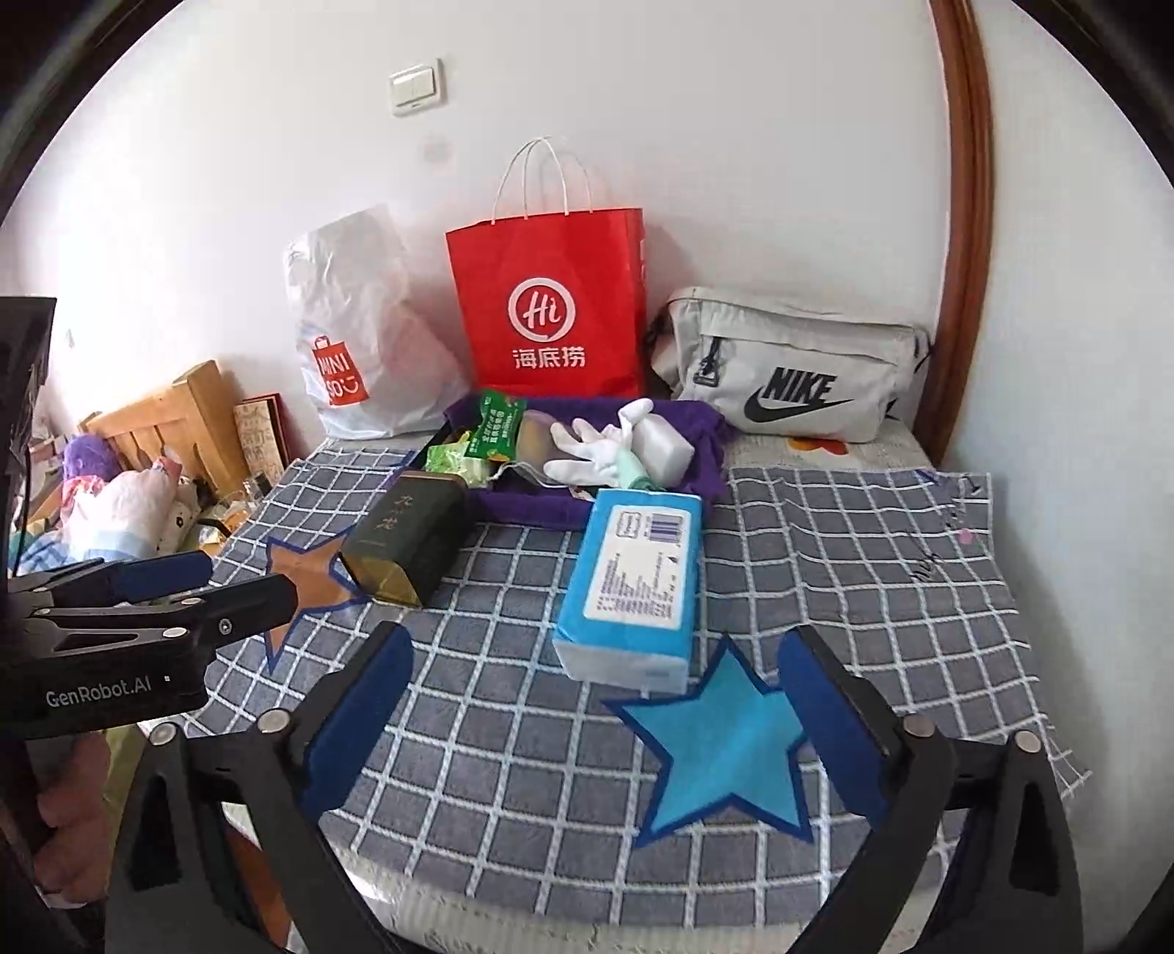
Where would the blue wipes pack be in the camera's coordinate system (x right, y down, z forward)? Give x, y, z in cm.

(1.9, 7.7, 29.0)

